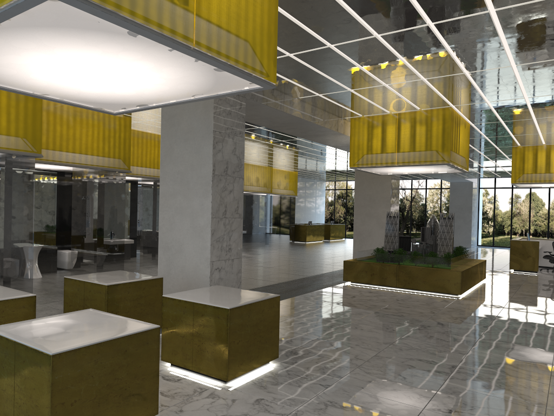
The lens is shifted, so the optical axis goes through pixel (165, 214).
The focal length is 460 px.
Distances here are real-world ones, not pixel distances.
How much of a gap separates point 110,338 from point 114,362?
28 centimetres

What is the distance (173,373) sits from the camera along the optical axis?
23.4 feet

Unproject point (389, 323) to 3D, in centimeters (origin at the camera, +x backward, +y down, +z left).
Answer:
(-1076, 253, -522)

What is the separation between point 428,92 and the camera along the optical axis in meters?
12.7

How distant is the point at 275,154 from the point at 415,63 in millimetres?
16673

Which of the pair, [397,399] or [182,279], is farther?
[182,279]

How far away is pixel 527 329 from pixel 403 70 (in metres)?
6.57

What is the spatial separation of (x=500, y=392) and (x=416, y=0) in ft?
19.9

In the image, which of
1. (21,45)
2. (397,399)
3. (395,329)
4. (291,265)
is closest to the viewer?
(21,45)

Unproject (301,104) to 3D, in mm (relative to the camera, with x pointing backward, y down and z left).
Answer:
(-13893, -3313, -4128)

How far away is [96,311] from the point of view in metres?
6.13

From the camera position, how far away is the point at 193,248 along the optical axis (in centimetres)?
1090

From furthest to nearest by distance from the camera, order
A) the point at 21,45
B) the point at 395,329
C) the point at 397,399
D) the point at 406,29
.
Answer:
the point at 395,329 > the point at 406,29 > the point at 397,399 > the point at 21,45

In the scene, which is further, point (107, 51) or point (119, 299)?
point (119, 299)

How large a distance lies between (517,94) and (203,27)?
12.2 metres

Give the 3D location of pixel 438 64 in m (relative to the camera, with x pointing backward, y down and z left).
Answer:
(-10.28, -3.34, -6.11)

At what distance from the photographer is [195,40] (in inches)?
184

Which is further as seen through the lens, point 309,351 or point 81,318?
point 309,351

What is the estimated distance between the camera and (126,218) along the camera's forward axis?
22.4 m

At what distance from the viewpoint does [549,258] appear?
22012mm

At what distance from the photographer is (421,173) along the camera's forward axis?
17.7 metres

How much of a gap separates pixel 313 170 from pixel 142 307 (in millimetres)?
31097

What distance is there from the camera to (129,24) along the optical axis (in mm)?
3991
